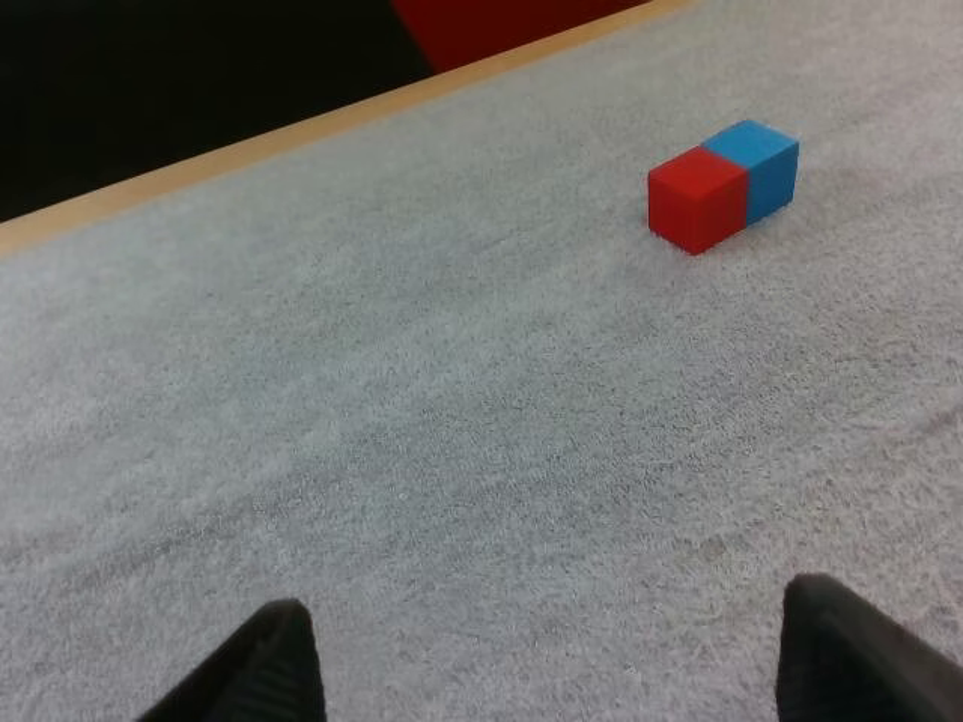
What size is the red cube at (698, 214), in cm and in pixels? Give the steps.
Physical span ≈ 6.2 cm
Endpoints: (698, 148), (698, 253)
Span in the image = 253 - 148 = 105 px
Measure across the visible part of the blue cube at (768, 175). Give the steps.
Physical span ≈ 5.4 cm
Endpoints: (740, 124), (784, 204)
Span in the image = √((784 - 740)² + (204 - 124)²) = 91 px
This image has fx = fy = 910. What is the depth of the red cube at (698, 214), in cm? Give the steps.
Distance = focal length × physical span / span in the image = 910 × 6.2 / 105 = 53.7 cm
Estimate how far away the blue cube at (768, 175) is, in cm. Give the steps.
Distance = focal length × physical span / span in the image = 910 × 5.4 / 91 = 54.0 cm
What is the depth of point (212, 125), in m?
0.883
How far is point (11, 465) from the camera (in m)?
0.472
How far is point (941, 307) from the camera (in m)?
0.468
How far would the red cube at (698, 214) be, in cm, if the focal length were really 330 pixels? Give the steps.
Distance = focal length × physical span / span in the image = 330 × 6.2 / 105 = 19.5 cm
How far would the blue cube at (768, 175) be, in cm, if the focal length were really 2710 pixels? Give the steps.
Distance = focal length × physical span / span in the image = 2710 × 5.4 / 91 = 160.8 cm
